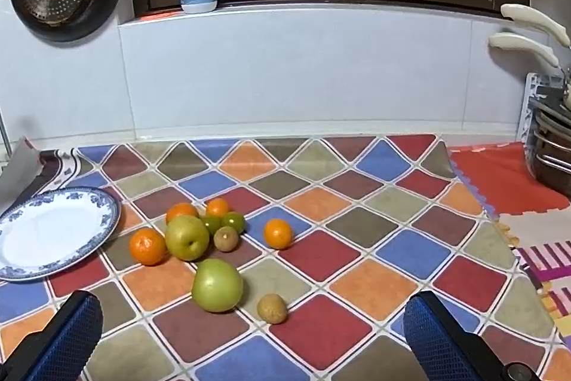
- What's the green apple located at (218, 285)'s width?
- 44mm
